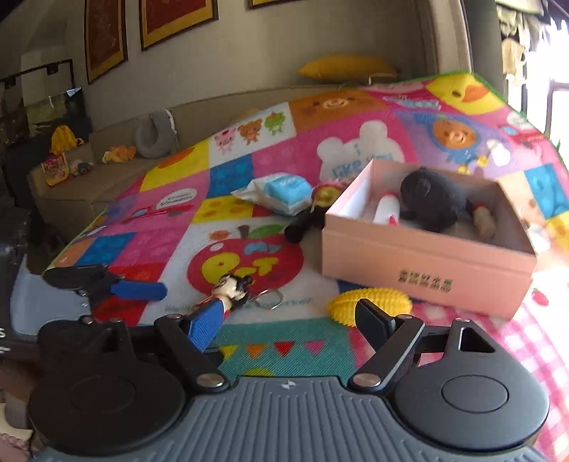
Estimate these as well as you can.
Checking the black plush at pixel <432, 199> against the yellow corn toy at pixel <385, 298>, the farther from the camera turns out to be the black plush.
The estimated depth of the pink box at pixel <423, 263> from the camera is 19.5 cm.
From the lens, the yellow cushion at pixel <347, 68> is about 86.7 cm away.
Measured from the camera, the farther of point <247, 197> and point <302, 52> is point <302, 52>.
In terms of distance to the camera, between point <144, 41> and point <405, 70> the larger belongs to point <144, 41>.
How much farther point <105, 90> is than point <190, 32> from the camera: 41.3 cm.
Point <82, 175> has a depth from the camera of 133.0 cm.
